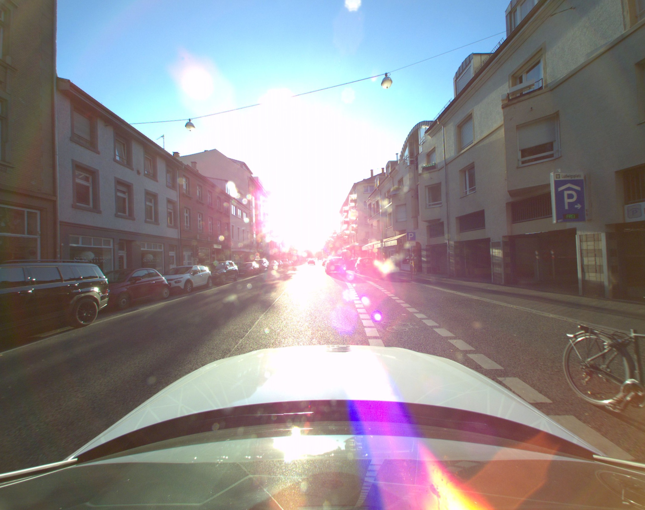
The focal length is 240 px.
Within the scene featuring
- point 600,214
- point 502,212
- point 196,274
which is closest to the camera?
point 600,214

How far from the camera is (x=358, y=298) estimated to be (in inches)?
360

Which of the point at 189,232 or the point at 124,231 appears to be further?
the point at 189,232

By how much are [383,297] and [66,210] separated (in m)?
14.5

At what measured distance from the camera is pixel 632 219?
6.88 m

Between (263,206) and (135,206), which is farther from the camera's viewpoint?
(263,206)

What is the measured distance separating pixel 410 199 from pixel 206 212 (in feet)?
67.0

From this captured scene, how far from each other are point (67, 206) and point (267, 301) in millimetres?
10469

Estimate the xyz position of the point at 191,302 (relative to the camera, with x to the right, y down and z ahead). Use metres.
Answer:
(-5.39, 1.90, 9.58)

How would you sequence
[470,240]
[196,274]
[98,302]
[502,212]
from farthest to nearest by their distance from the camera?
[470,240], [196,274], [502,212], [98,302]

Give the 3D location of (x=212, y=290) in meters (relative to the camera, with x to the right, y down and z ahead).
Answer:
(-6.38, 2.05, 13.39)

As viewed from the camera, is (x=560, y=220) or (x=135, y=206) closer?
(x=560, y=220)

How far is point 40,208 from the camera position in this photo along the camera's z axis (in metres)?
9.91

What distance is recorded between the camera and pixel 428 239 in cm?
1918

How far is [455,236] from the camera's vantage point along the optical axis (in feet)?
50.1

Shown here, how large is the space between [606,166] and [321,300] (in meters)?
9.79

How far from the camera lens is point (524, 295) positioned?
8.58m

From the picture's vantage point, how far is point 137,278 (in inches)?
370

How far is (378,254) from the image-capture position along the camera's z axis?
34720 millimetres

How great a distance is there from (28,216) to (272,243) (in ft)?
180

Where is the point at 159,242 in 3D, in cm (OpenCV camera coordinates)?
(-1200, -75, 1726)

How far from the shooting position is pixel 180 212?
20.2 metres

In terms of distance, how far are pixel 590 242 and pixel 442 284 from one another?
19.7 feet
